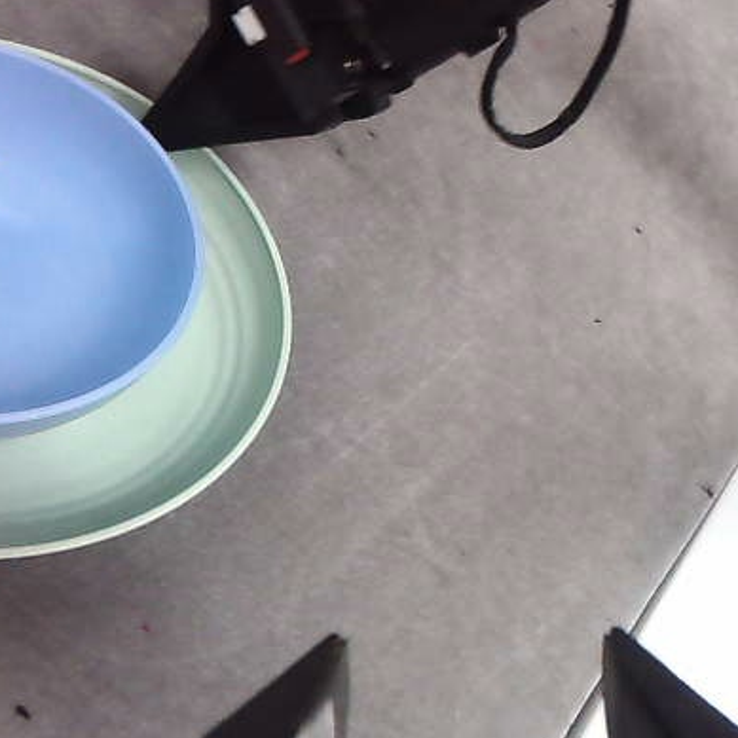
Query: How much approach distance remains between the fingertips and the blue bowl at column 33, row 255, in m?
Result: Approximately 0.212 meters.
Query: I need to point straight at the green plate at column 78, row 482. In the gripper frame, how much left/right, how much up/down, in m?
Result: Move the gripper 0.133 meters left and 0.039 meters down.
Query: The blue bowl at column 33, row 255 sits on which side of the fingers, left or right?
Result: From what I can see, left.
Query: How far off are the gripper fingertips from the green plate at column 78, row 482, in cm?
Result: About 21.2 centimeters.
